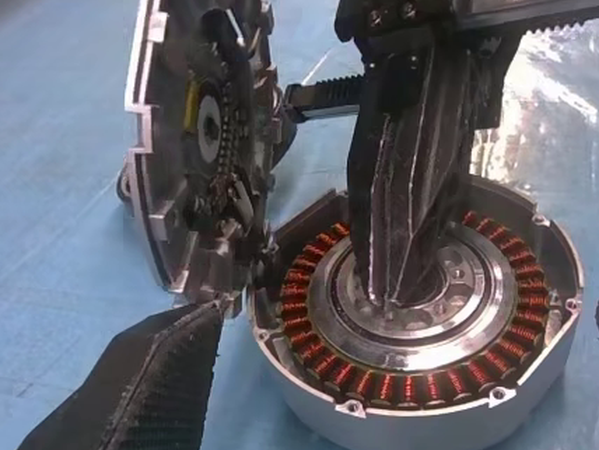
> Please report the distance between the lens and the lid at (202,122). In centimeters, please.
about 12.7cm
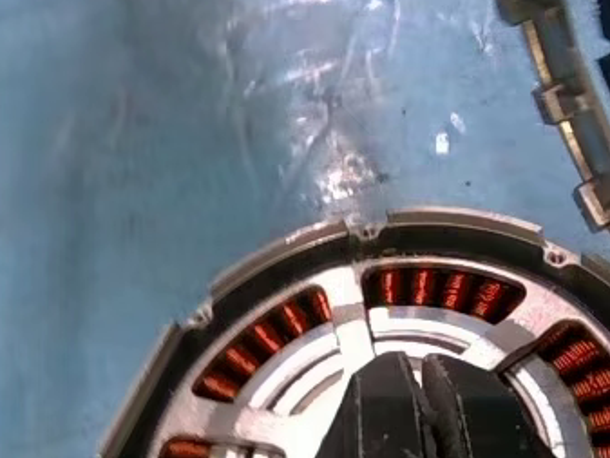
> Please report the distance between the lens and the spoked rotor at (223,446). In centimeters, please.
about 11.3cm
